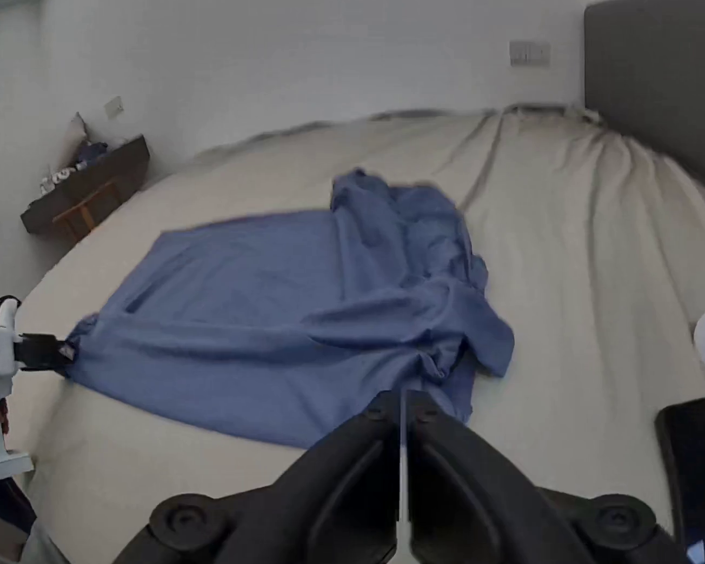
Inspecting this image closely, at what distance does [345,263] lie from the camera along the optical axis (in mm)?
369

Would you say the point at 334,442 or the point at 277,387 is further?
the point at 277,387

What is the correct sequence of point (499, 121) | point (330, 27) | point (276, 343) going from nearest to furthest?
point (276, 343), point (499, 121), point (330, 27)

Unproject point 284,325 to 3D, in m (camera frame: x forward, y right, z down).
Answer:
(0.318, -0.072, 0.046)

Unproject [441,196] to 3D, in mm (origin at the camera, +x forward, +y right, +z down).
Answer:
(428, 129, -127)

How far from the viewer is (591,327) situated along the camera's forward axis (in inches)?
9.11

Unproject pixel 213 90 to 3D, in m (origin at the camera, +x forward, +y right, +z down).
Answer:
(1.219, -0.709, -0.902)

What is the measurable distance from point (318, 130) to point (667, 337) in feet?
4.30

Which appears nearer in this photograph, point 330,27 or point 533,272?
point 533,272

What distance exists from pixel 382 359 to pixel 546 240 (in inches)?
10.71

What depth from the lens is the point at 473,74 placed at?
3.244 feet

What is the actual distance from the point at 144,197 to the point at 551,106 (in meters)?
1.73

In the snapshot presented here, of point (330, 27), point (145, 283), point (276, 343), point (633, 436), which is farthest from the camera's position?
point (330, 27)

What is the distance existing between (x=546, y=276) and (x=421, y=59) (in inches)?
44.51

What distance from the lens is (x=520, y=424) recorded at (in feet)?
0.63

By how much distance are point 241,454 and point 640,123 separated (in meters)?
1.19

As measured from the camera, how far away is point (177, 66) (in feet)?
3.76

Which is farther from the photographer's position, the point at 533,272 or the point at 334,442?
the point at 533,272

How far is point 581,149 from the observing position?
56.9cm

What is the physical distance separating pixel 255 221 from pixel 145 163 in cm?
155.0

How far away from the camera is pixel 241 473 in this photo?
0.698 feet

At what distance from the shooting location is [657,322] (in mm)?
204

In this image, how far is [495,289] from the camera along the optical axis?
11.91 inches
